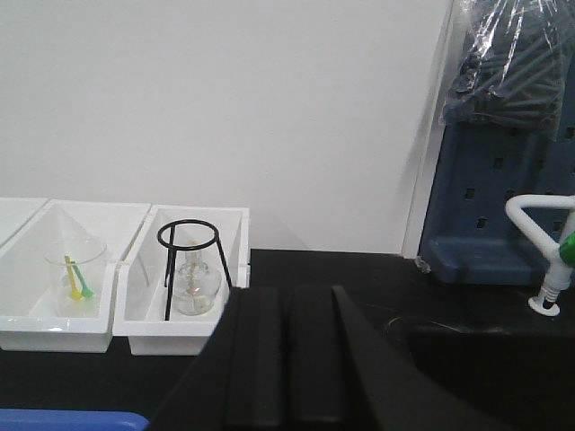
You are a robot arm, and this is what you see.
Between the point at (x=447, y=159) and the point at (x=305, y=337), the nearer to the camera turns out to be the point at (x=305, y=337).
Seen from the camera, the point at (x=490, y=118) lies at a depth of 0.644 metres.
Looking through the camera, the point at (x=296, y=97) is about 0.713 metres away.
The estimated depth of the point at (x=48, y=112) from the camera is 0.707 metres.
